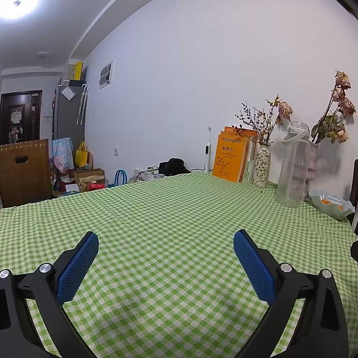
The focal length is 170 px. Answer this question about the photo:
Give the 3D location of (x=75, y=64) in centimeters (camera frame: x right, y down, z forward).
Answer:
(-198.4, -232.8, 229.3)

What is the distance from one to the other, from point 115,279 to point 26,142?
3.367 feet

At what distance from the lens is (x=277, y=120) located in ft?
2.233

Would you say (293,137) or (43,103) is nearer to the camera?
(293,137)

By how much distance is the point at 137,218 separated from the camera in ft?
1.178

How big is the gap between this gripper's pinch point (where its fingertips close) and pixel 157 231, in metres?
0.200

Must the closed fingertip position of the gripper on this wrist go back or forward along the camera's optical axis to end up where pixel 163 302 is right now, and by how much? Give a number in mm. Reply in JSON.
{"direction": "forward", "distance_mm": 31}

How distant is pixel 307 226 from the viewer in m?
0.356

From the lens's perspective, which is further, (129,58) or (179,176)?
(129,58)

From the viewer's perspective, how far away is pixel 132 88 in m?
1.424

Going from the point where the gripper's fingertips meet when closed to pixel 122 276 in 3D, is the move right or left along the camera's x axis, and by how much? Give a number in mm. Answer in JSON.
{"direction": "left", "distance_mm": 63}

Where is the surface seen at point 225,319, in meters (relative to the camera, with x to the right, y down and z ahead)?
(0.058, 0.158, 0.137)

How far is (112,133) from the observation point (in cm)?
177.3

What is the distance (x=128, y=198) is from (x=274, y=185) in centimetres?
66.9

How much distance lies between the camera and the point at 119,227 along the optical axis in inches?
12.15

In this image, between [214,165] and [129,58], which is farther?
[129,58]

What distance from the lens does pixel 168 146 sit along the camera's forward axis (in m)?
1.215

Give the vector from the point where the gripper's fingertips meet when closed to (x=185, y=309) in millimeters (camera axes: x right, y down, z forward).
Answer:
(22, 110, 24)

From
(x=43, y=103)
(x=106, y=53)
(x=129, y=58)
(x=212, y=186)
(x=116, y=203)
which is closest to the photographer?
(x=116, y=203)

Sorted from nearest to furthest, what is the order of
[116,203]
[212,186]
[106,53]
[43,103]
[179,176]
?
1. [116,203]
2. [212,186]
3. [179,176]
4. [106,53]
5. [43,103]

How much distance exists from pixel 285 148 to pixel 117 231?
0.554 metres

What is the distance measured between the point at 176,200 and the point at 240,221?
0.191m

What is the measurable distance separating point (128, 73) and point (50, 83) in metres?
3.251

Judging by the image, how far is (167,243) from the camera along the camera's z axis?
28.3cm

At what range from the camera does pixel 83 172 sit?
190.0 centimetres

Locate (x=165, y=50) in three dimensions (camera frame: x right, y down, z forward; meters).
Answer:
(-0.090, -1.056, 1.087)

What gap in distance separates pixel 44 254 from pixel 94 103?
249.5 centimetres
